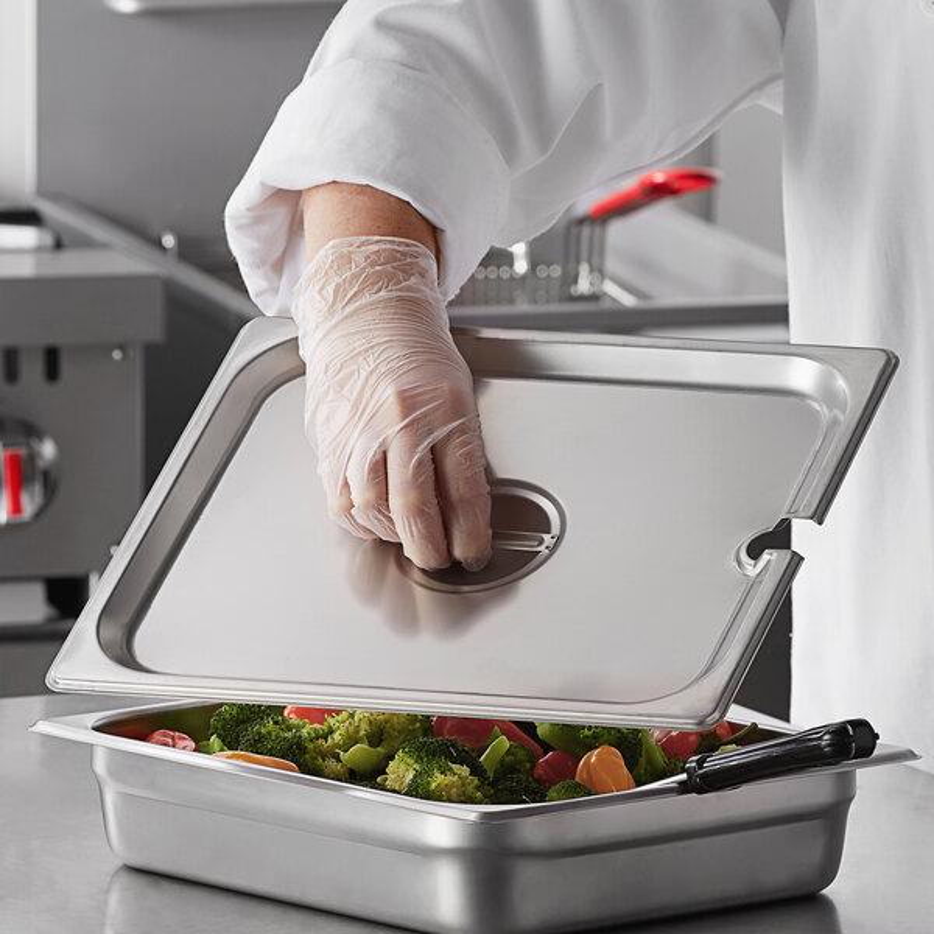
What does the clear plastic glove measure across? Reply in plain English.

The width across the clear plastic glove works out to 9.0 cm.

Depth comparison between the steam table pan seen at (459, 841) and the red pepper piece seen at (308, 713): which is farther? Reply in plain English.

Of the steam table pan seen at (459, 841) and the red pepper piece seen at (308, 713), the more remote from the camera is the red pepper piece.

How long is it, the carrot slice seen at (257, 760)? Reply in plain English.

Measured along its longest side, the carrot slice seen at (257, 760) is about 4.0 cm.

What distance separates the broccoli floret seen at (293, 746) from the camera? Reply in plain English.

The z-distance from the camera to the broccoli floret seen at (293, 746) is 118.5 cm.

